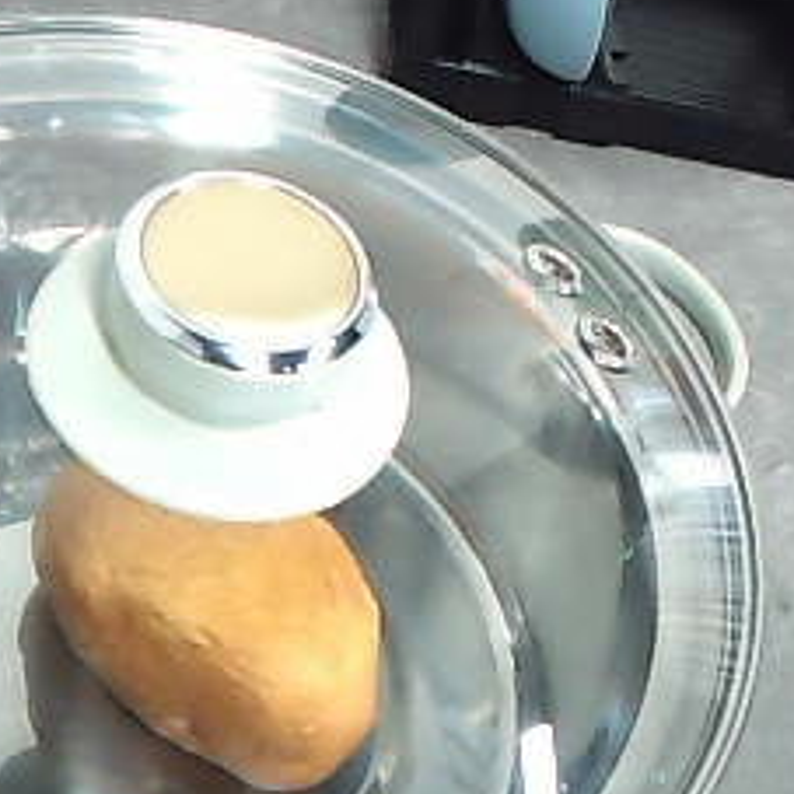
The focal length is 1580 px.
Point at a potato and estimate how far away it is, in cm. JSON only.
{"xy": [225, 631], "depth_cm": 34.2}
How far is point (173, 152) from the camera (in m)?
0.40
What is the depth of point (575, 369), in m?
0.39
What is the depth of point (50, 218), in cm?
39.7
